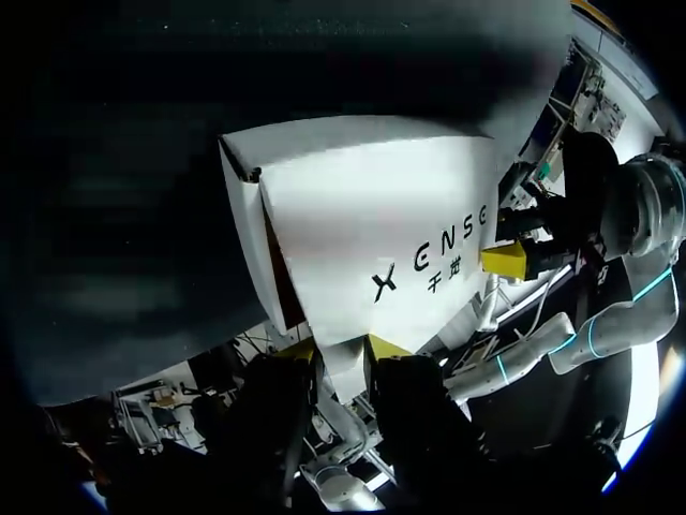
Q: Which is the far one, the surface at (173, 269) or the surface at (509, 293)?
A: Farther: the surface at (509, 293)
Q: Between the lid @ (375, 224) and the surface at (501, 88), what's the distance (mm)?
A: ~252 millimeters
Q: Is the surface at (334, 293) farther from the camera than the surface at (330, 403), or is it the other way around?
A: The surface at (330, 403), I'd say.
